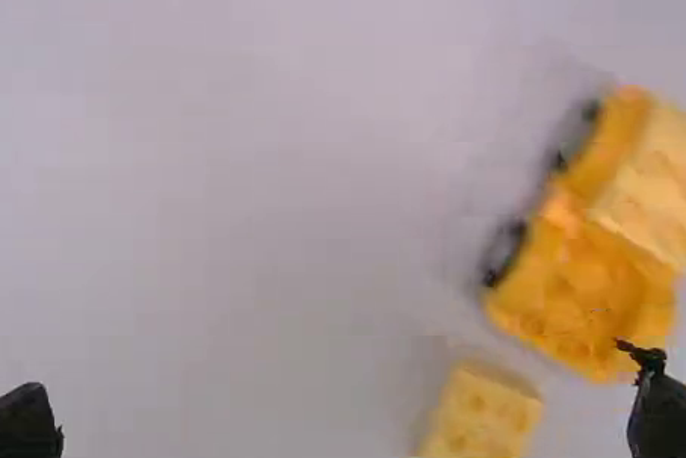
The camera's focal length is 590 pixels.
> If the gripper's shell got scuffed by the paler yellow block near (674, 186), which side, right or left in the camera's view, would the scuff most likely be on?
right
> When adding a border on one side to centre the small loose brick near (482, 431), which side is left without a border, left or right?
left
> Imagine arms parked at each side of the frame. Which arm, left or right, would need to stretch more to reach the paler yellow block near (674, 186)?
left
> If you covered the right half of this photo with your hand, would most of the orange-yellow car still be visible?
no
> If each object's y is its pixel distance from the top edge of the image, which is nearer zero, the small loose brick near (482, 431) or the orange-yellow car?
the orange-yellow car
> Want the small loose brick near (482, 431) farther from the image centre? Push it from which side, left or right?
left
